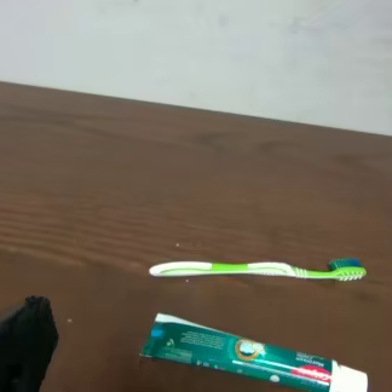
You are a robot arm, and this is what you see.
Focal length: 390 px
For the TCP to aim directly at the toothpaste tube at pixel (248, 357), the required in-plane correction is 1.1 centimeters right and 14.3 centimeters down.
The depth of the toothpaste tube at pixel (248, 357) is 25.1 centimeters.
